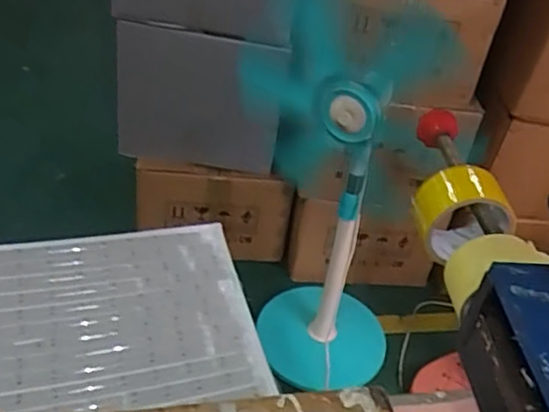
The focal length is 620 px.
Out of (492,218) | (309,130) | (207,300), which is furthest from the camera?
(309,130)

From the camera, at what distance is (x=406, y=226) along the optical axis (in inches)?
53.49

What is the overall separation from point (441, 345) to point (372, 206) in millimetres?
346

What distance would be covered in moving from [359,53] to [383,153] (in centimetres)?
20.6

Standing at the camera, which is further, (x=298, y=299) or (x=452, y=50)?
(x=298, y=299)

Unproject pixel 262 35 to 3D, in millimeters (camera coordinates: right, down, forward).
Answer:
(-23, -330, 1200)

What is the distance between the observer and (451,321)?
140.6 centimetres

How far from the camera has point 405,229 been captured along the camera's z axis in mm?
1368

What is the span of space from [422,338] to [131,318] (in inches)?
30.20

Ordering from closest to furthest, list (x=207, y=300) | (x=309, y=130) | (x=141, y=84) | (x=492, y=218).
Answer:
(x=492, y=218), (x=207, y=300), (x=309, y=130), (x=141, y=84)

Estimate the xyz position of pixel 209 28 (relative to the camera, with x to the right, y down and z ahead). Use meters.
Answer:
(-0.126, -0.348, 1.222)

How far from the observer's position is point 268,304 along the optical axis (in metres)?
1.41

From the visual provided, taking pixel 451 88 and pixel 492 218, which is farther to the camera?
pixel 451 88

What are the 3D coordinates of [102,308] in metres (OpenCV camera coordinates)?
(-0.229, 0.137, 0.846)

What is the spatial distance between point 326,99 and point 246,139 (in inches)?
16.69

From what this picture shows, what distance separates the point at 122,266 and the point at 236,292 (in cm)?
16.6

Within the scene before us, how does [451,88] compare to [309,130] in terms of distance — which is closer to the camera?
[309,130]

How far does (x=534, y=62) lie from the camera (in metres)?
1.16

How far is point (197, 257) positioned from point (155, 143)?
0.56 metres

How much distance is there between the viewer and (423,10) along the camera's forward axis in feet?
3.66

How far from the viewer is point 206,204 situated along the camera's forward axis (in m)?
1.40

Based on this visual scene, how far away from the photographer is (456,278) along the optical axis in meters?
0.56

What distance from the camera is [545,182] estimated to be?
130.4 centimetres
